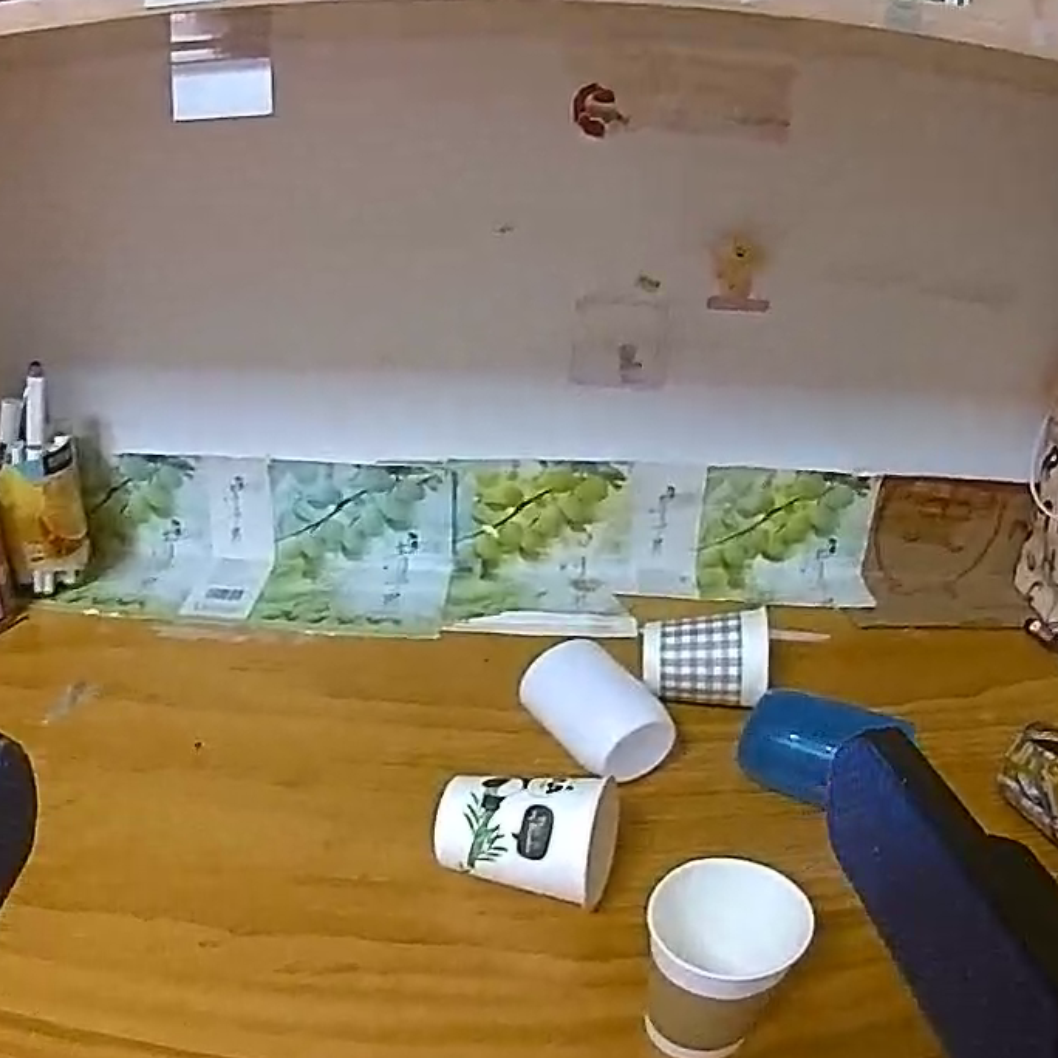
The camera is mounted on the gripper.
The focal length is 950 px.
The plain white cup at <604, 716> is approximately 6.1 centimetres in width.
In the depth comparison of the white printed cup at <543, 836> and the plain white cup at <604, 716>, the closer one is the white printed cup.
